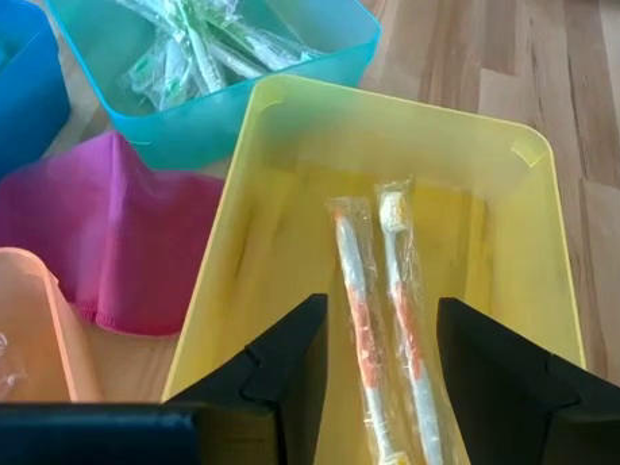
<question>If the end effector travels 0.07 m straight along where it's pointed, does it stop short of the teal bin located at [181, 137]? (Y/N)</question>
<answer>Y.</answer>
<question>How far must I translate sideways so my jaws align with the teal bin located at [181, 137], in m?</question>
<answer>left: 0.107</answer>
<question>Up or down relative to the camera picture to get the arm pointing at the teal bin located at [181, 137]?</question>
<answer>up</answer>
